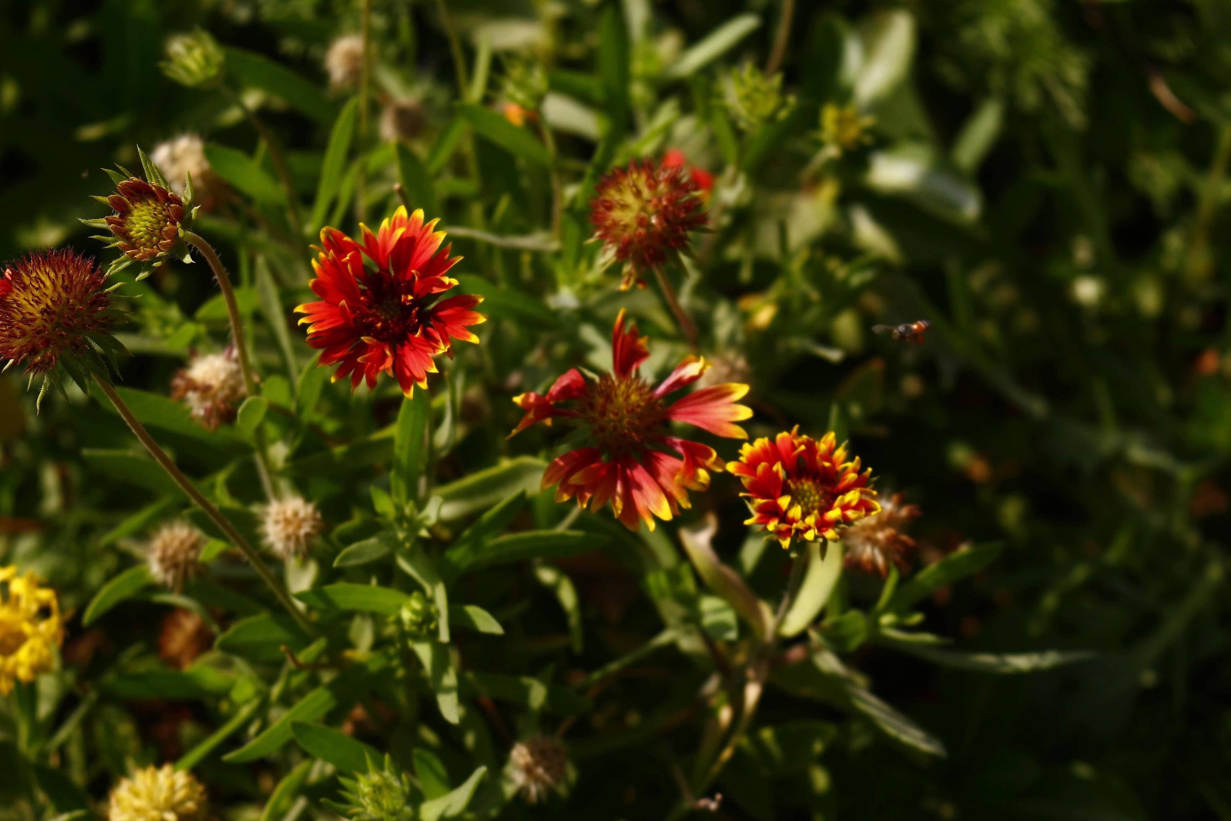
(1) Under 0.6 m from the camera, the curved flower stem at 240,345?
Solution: yes
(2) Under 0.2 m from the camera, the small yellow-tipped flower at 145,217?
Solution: no
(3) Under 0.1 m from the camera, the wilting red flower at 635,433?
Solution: no
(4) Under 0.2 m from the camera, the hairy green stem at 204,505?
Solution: no
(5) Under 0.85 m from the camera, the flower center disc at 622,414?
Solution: yes
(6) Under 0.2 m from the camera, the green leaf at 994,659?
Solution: no
